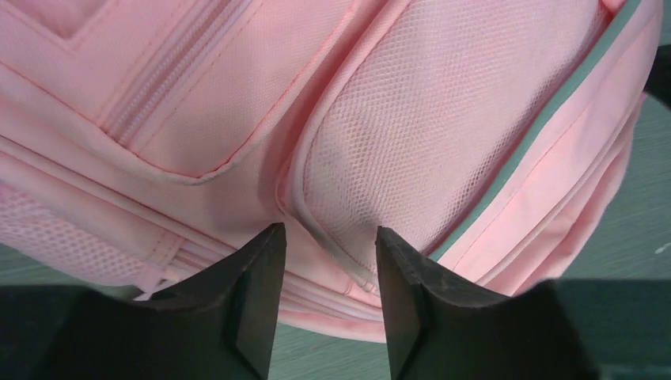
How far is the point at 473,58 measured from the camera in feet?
0.490

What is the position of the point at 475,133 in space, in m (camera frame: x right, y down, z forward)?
(0.068, -0.028, 0.164)

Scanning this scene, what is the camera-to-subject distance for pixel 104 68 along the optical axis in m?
0.107

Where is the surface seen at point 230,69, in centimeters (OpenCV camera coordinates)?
(-3.7, -4.3, 12.0)

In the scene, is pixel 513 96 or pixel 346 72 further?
pixel 513 96

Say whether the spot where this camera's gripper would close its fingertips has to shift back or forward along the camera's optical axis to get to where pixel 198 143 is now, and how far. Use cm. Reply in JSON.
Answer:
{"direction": "back", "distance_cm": 2.4}

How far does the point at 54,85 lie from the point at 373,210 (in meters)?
0.122

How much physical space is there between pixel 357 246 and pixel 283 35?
0.093 m

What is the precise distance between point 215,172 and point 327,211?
0.048 metres

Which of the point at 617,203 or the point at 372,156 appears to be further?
the point at 617,203

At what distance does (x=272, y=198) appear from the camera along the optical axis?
148mm

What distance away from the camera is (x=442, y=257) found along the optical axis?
17.3 centimetres

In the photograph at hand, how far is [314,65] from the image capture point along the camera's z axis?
13.2 cm

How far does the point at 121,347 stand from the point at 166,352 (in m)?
0.012

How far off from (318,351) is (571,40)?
25.9 centimetres

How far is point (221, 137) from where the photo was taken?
127mm

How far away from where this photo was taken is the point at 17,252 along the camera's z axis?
0.197 meters

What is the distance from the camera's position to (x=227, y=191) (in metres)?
0.137

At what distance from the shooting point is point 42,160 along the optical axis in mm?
113

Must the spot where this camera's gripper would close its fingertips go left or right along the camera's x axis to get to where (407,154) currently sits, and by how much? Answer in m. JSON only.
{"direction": "right", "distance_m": 0.035}

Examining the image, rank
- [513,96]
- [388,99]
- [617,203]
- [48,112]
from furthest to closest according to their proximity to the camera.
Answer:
[617,203] → [513,96] → [388,99] → [48,112]

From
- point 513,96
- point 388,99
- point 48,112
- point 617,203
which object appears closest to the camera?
point 48,112

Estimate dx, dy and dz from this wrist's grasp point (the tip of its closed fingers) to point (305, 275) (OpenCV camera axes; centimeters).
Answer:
(-1.2, 2.2, 1.6)

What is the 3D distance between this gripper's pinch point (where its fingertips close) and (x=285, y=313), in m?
0.056

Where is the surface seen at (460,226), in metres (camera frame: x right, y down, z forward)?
(0.064, 0.018, 0.175)

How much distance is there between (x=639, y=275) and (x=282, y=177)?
0.467m

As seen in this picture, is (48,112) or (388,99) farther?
(388,99)
